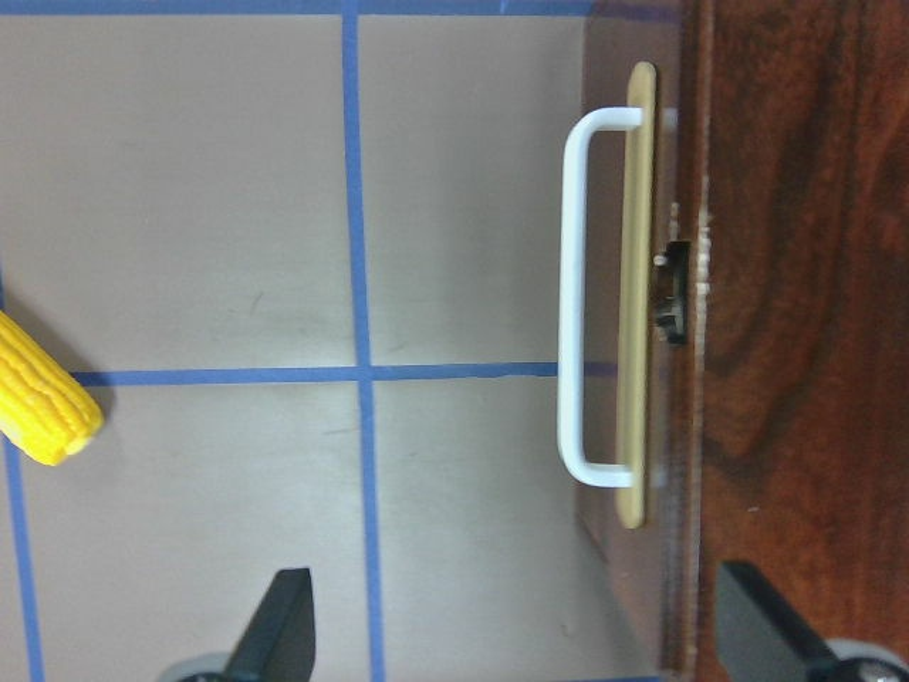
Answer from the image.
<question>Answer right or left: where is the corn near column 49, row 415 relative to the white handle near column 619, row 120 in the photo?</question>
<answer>Left</answer>
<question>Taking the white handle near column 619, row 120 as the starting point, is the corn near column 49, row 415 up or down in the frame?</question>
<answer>Down</answer>
